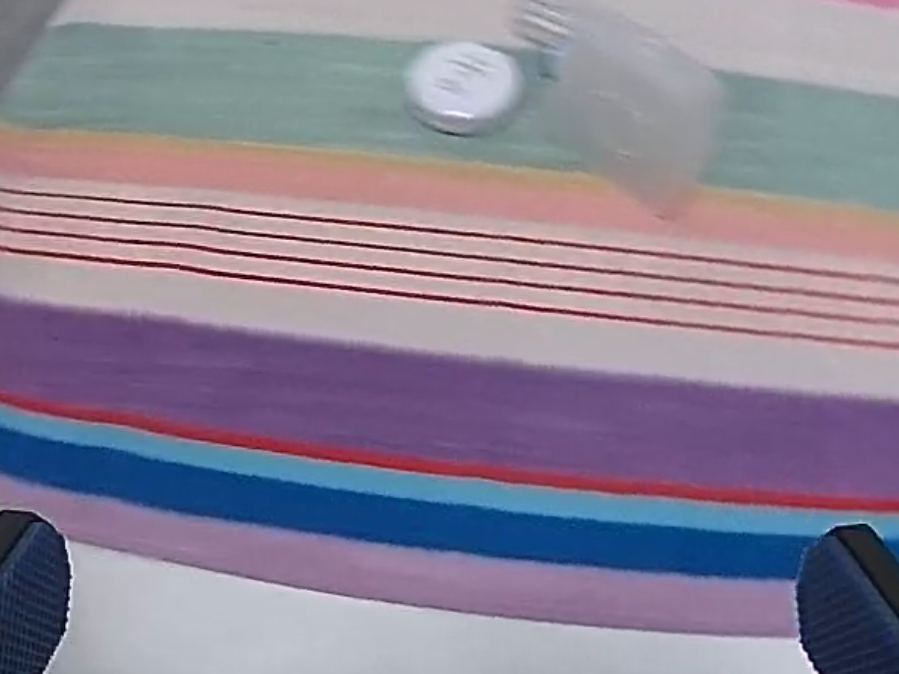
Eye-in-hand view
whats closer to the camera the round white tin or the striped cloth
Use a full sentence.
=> In the comparison between the round white tin and the striped cloth, the closer to the camera is the striped cloth.
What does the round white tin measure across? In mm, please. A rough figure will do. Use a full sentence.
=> The true width of the round white tin is 62 millimetres.
